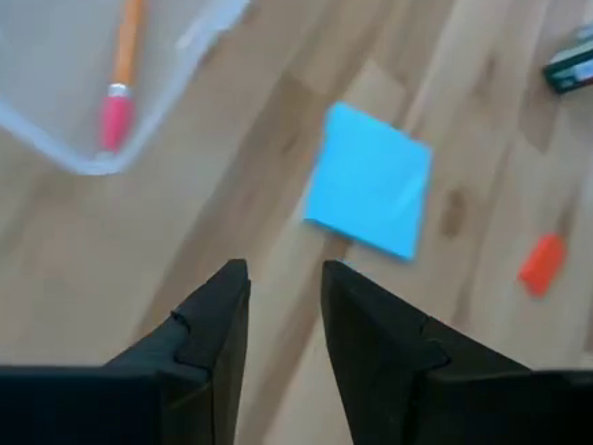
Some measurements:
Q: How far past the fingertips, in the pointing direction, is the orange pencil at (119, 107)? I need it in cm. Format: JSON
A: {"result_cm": 11}
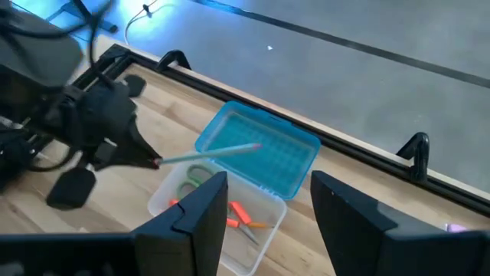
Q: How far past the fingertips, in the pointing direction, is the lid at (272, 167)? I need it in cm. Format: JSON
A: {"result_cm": 33}
